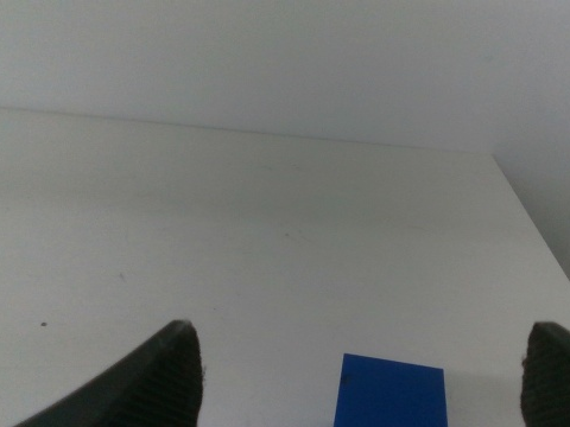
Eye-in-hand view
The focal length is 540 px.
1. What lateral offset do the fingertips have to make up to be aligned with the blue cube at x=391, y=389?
Right: 1.8 centimetres.
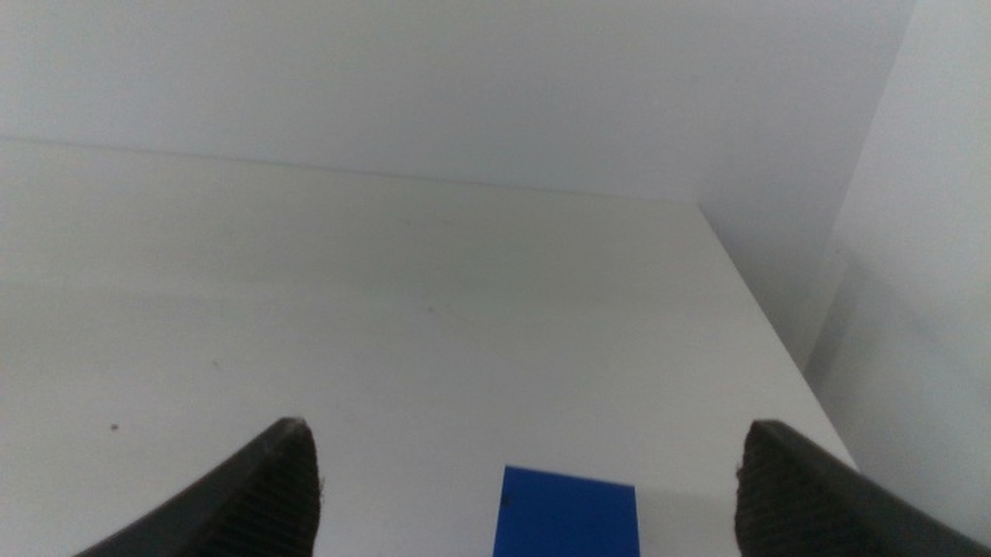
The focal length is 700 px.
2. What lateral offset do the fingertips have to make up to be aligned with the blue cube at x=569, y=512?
Right: 1.9 centimetres.
